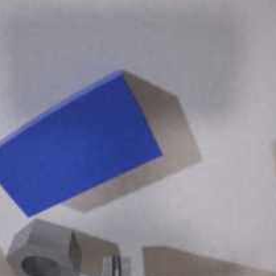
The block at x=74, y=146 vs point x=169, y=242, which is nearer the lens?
the block at x=74, y=146

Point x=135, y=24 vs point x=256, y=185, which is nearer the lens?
point x=135, y=24

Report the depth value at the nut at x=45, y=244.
7.5 cm

